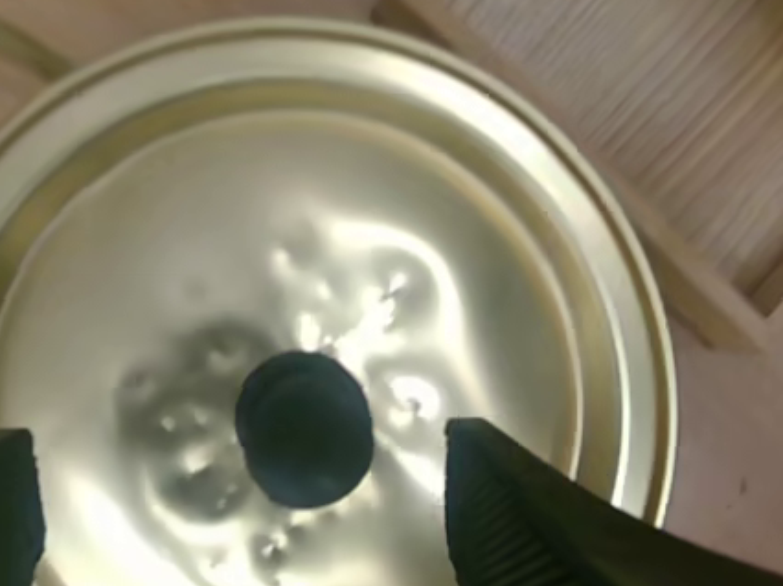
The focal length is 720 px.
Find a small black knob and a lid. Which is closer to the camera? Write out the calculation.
Small black knob: at (302, 410), depth ≈ 12.3 cm
Lid: at (228, 197), depth ≈ 14.8 cm
Compare the depths: 12.3 < 14.8
Closer: small black knob
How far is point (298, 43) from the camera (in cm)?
14.7
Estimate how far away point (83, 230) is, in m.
0.144
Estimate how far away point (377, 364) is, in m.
0.148
